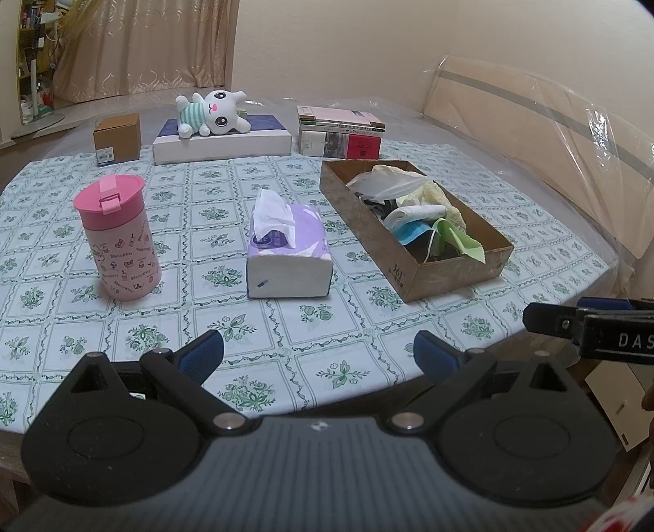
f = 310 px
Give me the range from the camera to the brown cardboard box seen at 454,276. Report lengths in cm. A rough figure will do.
From the lens, the brown cardboard box seen at 454,276 is about 39 centimetres away.
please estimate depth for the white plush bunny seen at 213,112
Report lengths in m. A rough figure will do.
In this image, the depth of the white plush bunny seen at 213,112 is roughly 0.65 metres.
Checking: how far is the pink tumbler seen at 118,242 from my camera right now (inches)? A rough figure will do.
From the viewpoint of this photo, the pink tumbler seen at 118,242 is 11 inches away.
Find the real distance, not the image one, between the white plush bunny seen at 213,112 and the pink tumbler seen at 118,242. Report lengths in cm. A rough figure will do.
The estimated distance from the pink tumbler seen at 118,242 to the white plush bunny seen at 213,112 is 49 centimetres.
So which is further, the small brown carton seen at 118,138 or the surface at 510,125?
From the camera's viewpoint, the farther of the small brown carton seen at 118,138 and the surface at 510,125 is the surface at 510,125.
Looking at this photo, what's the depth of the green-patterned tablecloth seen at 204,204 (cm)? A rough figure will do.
The estimated depth of the green-patterned tablecloth seen at 204,204 from the camera is 53 centimetres.
